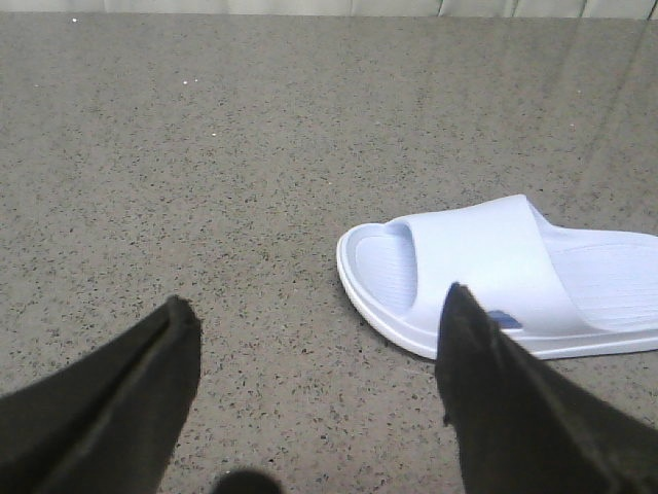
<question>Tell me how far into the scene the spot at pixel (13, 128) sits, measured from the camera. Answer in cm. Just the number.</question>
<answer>46.5</answer>
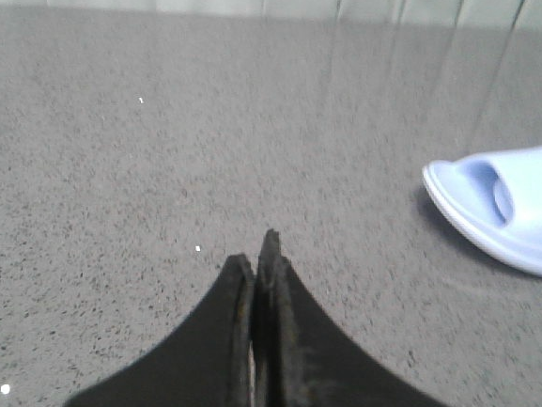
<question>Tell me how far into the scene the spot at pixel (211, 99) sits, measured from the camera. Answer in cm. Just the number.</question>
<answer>49.5</answer>
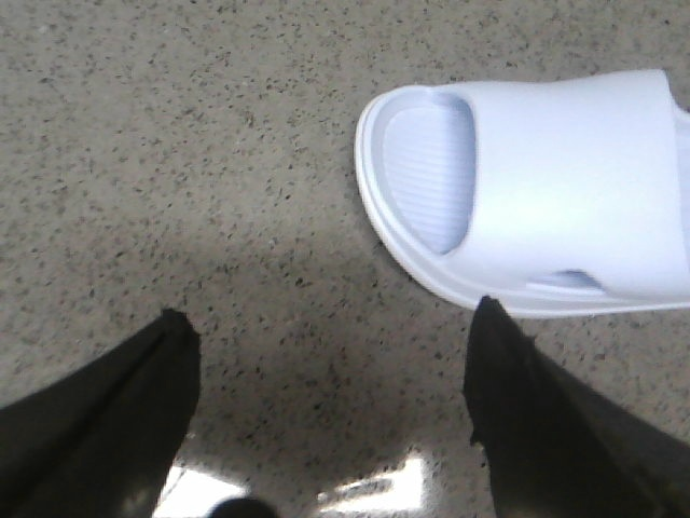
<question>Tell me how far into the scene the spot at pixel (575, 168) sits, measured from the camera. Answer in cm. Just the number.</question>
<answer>20.6</answer>
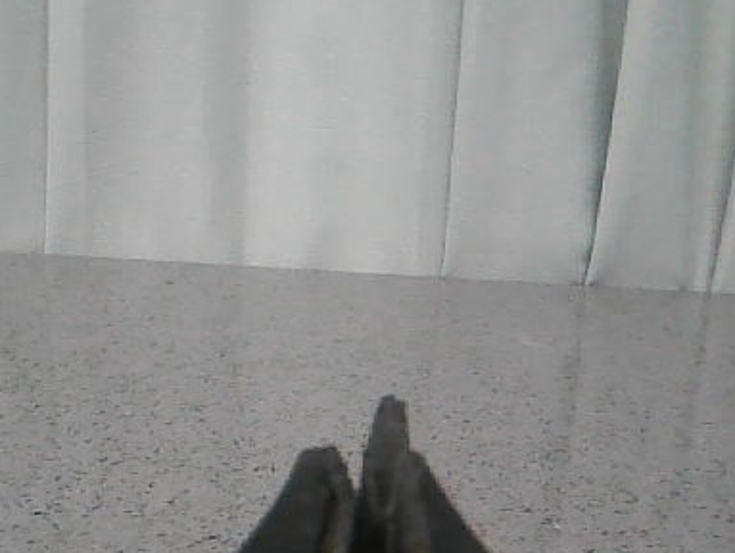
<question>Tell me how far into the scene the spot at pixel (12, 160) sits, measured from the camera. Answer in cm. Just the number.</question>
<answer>73.1</answer>
